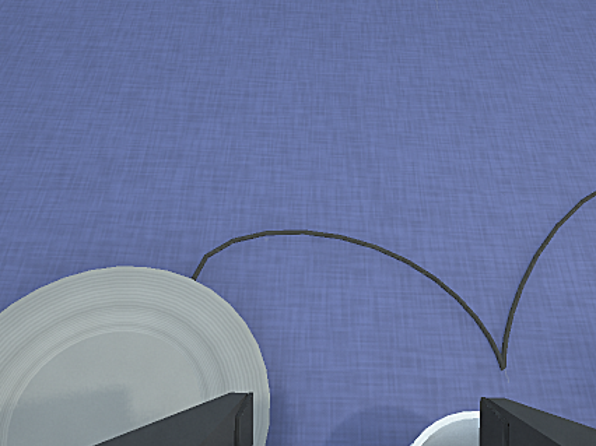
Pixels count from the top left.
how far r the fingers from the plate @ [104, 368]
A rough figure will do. 209 millimeters
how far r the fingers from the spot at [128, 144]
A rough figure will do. 328 millimeters
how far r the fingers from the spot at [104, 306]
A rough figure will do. 223 millimeters
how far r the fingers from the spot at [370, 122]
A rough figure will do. 321 millimeters
